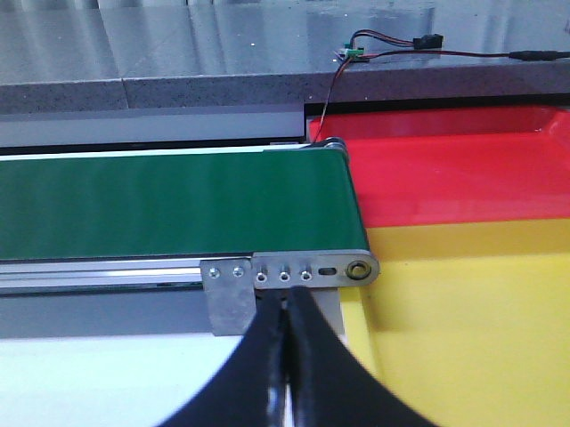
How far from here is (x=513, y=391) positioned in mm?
266

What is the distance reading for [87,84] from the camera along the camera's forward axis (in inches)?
21.71

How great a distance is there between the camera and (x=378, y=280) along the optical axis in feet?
1.168

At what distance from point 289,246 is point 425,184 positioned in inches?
9.91

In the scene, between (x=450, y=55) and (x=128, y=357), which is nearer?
(x=128, y=357)

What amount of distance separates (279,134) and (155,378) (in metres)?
0.380

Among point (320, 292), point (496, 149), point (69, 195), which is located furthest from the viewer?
point (496, 149)

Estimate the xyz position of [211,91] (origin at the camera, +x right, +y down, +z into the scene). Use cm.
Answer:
(-9.7, -14.3, 55.2)

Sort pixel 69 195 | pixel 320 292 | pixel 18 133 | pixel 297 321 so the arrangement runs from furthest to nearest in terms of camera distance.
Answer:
pixel 18 133 > pixel 69 195 > pixel 320 292 > pixel 297 321

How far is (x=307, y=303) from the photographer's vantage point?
0.102m

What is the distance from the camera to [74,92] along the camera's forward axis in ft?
1.827

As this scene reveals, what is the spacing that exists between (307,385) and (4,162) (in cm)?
44.8

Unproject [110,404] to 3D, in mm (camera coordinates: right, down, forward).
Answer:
(-113, 128, 281)

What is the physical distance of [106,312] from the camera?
1.155 feet

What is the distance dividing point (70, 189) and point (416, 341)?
29.9cm

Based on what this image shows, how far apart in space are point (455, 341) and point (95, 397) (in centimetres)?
24.2

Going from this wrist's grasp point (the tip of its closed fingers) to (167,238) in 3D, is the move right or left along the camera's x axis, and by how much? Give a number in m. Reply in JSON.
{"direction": "left", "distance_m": 0.085}

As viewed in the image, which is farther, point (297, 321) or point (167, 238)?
point (167, 238)

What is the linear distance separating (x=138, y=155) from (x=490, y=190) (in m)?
0.362

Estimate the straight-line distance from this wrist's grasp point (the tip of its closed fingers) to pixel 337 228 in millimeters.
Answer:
190

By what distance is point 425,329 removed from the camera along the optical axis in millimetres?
310

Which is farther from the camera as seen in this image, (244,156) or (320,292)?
(244,156)

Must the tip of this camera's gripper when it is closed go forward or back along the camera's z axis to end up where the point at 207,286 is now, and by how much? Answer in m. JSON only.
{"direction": "forward", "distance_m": 0.179}

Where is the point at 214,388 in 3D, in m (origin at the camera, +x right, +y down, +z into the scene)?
(-0.012, 0.030, 0.071)

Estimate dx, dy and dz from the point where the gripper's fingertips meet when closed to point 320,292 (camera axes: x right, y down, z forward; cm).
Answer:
(2.4, 3.5, 21.1)

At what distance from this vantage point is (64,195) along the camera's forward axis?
1.189 feet

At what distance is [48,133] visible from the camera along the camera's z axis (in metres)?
0.610
